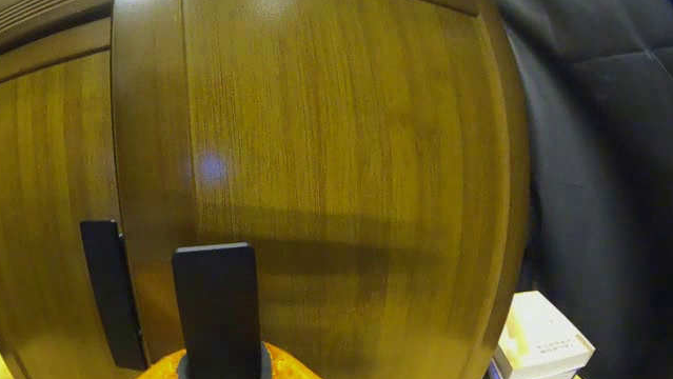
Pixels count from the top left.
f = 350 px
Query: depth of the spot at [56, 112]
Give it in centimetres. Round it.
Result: It's about 20 cm away.
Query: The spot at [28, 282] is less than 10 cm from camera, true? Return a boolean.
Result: False
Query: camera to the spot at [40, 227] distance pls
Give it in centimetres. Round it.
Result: Roughly 21 cm.
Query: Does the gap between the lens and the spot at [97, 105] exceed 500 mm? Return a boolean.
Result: False
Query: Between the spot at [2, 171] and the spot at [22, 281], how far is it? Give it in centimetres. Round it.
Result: 13 cm
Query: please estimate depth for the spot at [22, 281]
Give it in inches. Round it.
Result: Estimated at 8 in.
